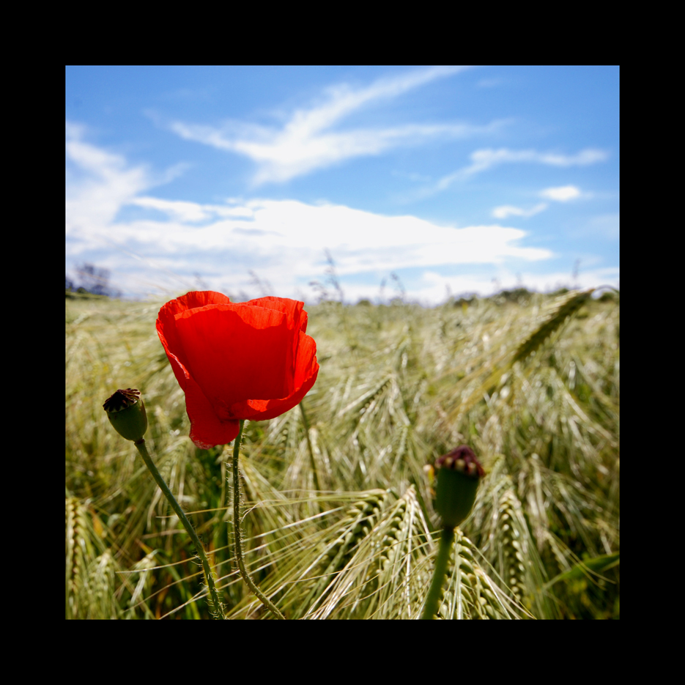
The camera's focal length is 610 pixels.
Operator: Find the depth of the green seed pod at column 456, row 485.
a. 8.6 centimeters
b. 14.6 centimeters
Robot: b.
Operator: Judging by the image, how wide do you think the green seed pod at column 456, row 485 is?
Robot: 1.0 centimeters
